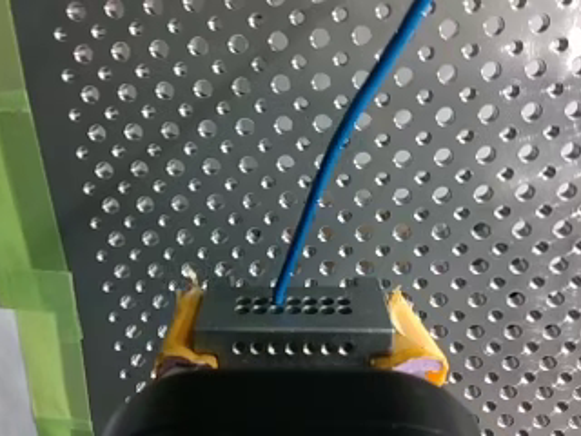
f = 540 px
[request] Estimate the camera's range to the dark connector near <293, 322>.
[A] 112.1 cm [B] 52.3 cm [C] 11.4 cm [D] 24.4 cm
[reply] [C]
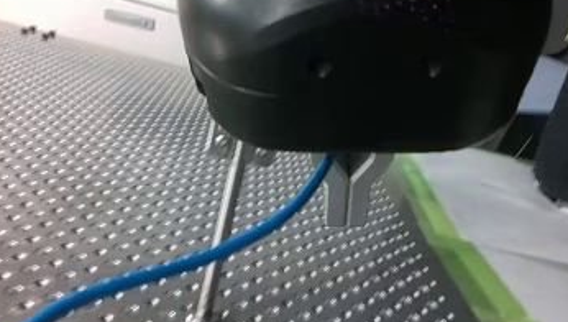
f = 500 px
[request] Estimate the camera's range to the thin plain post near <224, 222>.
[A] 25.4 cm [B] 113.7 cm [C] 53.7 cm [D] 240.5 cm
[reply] [A]
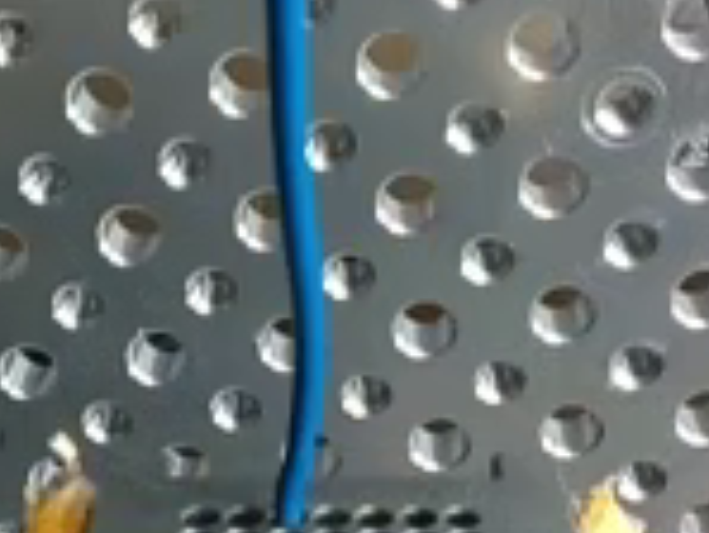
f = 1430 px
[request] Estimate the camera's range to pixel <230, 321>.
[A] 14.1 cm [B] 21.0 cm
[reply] [B]
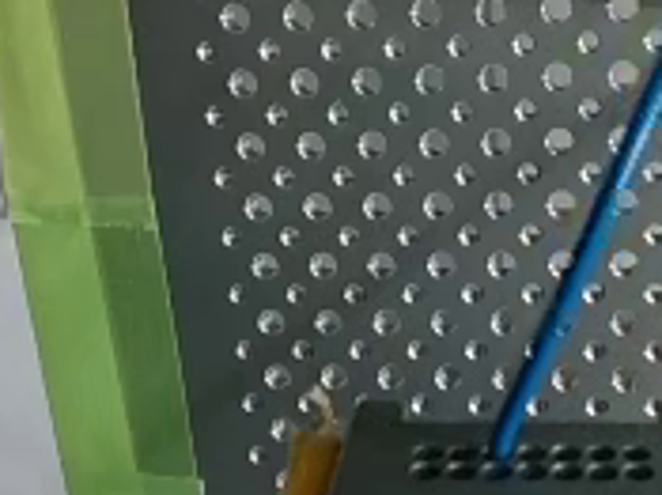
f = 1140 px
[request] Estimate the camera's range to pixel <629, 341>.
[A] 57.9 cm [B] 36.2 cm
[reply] [B]
